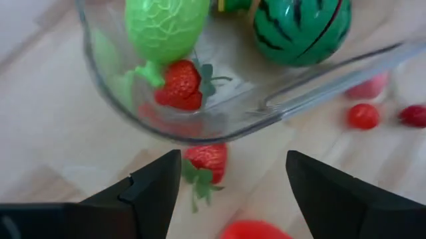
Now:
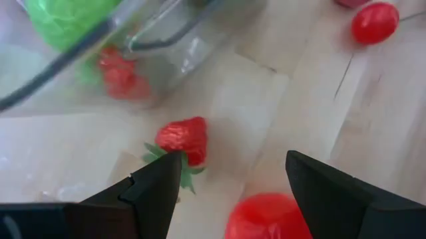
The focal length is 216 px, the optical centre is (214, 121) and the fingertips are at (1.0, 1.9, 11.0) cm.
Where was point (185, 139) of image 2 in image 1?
[217, 161]
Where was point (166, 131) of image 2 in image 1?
[202, 149]
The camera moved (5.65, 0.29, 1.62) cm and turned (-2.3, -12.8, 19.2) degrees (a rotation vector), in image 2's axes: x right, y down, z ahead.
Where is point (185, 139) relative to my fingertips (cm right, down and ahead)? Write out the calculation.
Same point in image 1: (217, 161)
Lens distortion: small
With the camera's turn undone = (217, 161) rotated by (2.3, 12.8, -19.2) degrees = (277, 142)
Disparity in x = 277 - 185 = 92 px
Pixels from centre = 277 - 214 = 63 px
Depth = (focal length × move right - pixels from centre × move ahead) / disparity = (216 × 5.65 - 63 × 1.62) / 92 = (1220.4 - 102.06) / 92 = 1118.34 / 92 = 12.2 cm
Right of the camera = (x - centre x) × depth / focal length = (185 - 214) × 12.2 / 216 = -1.6 cm
Down from the camera = (y - centre y) × depth / focal length = (139 - 121) × 12.2 / 216 = 1.0 cm
From the fingertips = (right, down, depth) - fingertips = (-1.6, 1.0, 12.2) - (1.0, 1.9, 11.0) = (-2.6, -0.9, 1.2) cm
Would the fingertips close on that exact spot? maybe
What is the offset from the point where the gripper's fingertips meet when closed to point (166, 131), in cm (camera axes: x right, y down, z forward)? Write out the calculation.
Same point in image 1: (202, 149)
Lens distortion: small
With the camera's turn undone = (202, 149) rotated by (2.3, 12.8, -19.2) degrees = (258, 135)
Disparity in x = 258 - 166 = 92 px
Pixels from centre = 258 - 214 = 44 px
Depth = (focal length × move right - pixels from centre × move ahead) / disparity = (216 × 5.65 - 44 × 1.62) / 92 = (1220.4 - 71.28) / 92 = 1149.12 / 92 = 12.5 cm
Right of the camera = (x - centre x) × depth / focal length = (166 - 214) × 12.5 / 216 = -2.8 cm
Down from the camera = (y - centre y) × depth / focal length = (131 - 121) × 12.5 / 216 = 0.6 cm
From the fingertips = (right, down, depth) - fingertips = (-2.8, 0.6, 12.5) - (1.0, 1.9, 11.0) = (-3.8, -1.3, 1.5) cm
Would the fingertips close on that exact spot? no
